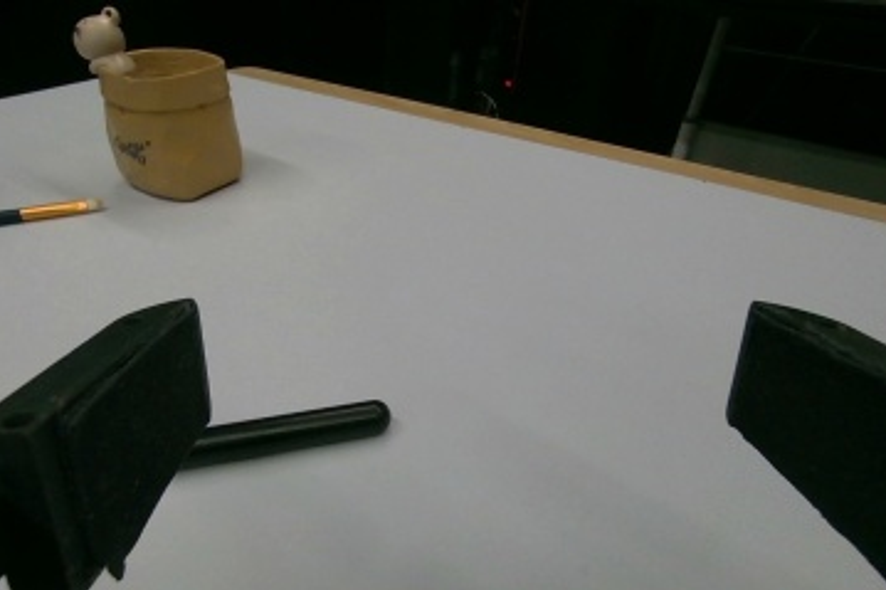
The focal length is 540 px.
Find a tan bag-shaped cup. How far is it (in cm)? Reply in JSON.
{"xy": [166, 99], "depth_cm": 30.6}
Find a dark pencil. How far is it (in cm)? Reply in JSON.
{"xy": [65, 208], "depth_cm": 32.1}
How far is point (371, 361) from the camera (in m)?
0.223
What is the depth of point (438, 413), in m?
0.200
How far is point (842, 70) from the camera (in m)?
1.288
